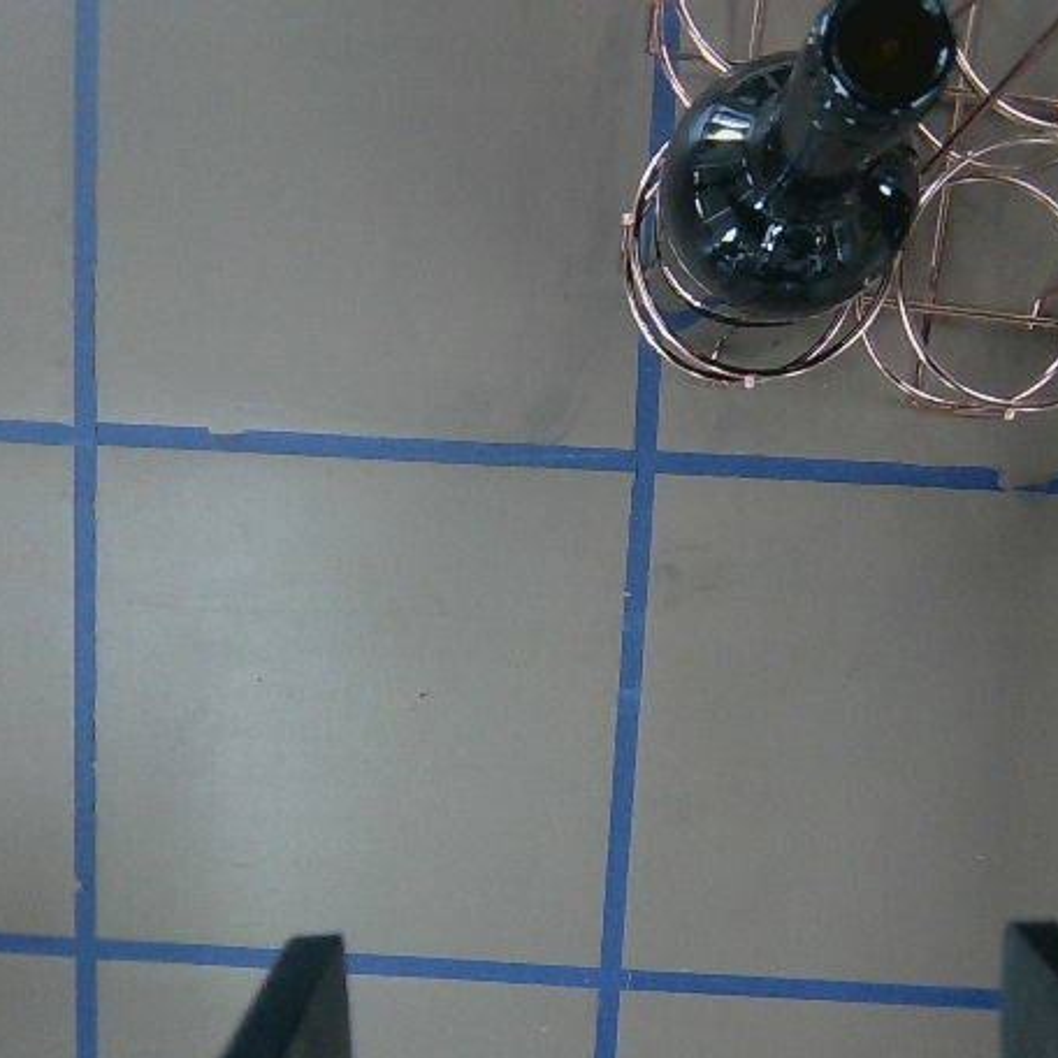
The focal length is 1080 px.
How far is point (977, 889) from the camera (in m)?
0.490
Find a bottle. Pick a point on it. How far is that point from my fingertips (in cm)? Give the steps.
Where the fingertips would meet: pixel (666, 945), depth ~ 16.0 cm
Bottle: pixel (792, 163), depth ~ 25.2 cm
Ahead = object depth - fingertip depth = 25.2 - 16.0 = 9.2 cm
Right of the fingertips ~ 3.6 cm
Down from the fingertips ~ -15.0 cm
Total distance = sqrt(ahead**2 + right**2 + down**2) = sqrt(9.2**2 + 3.6**2 + (-15.0)**2) = 18.0 cm
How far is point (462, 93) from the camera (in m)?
0.450
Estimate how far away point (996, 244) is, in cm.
45.4
